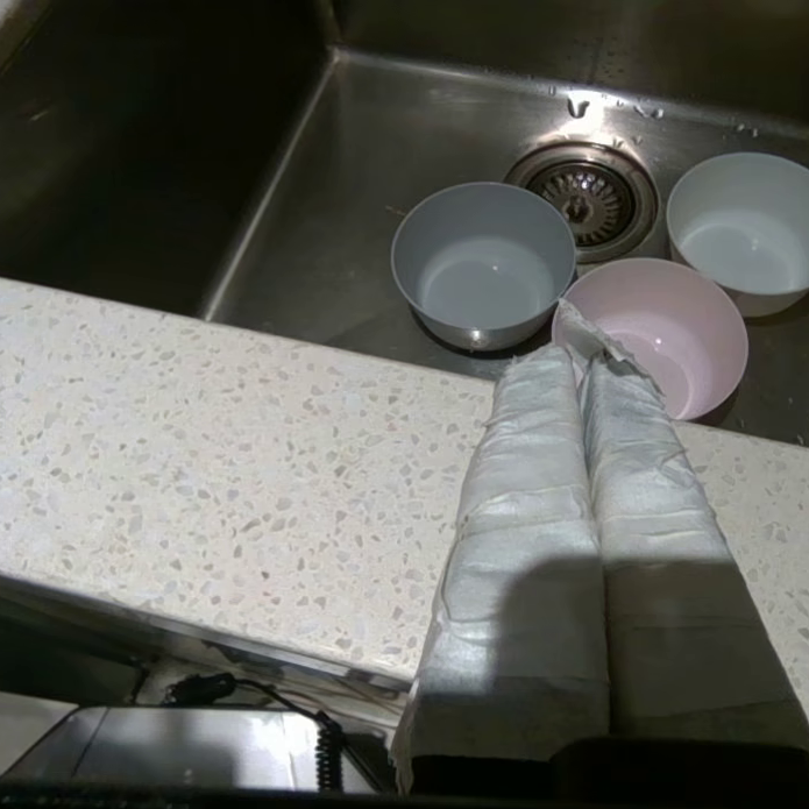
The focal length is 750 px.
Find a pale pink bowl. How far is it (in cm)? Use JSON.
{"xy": [661, 331], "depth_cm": 48.8}
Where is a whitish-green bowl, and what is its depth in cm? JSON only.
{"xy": [757, 224], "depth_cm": 53.5}
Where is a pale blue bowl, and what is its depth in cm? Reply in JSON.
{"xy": [483, 260], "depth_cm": 53.0}
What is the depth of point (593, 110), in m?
0.592
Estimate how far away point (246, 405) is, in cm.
24.0
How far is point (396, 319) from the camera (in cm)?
51.4
